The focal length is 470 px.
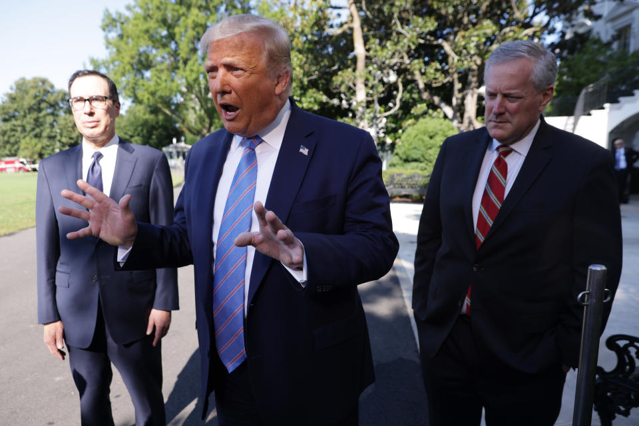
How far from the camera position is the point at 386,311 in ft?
18.4

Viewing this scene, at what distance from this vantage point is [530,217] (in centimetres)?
202

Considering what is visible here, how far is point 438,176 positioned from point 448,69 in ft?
61.4

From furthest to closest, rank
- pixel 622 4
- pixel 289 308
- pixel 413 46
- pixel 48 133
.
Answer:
pixel 48 133, pixel 622 4, pixel 413 46, pixel 289 308

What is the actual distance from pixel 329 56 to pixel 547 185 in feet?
62.3

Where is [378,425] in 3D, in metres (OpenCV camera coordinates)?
(0.41, 1.47, 3.21)

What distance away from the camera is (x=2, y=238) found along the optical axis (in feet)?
35.9

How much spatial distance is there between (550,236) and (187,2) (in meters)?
35.9

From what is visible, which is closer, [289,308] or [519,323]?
[289,308]

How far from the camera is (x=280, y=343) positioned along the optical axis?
1.77 meters

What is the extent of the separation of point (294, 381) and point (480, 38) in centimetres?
1780

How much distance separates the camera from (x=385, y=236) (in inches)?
68.4

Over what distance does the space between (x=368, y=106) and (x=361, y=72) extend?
2.74 metres

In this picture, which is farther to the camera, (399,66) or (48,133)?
(48,133)

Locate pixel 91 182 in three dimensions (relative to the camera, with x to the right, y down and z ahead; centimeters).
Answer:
(-129, -17, 262)

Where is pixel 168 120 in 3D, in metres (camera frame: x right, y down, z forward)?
(-17.13, -10.47, 52.91)

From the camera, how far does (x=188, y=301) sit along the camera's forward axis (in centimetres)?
612

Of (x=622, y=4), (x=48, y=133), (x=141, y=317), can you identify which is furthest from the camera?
(x=48, y=133)

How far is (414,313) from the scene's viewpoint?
251 centimetres

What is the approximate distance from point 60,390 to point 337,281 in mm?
3290

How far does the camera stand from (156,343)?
2.74 m

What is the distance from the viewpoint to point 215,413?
3361mm

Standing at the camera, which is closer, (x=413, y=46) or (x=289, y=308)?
(x=289, y=308)
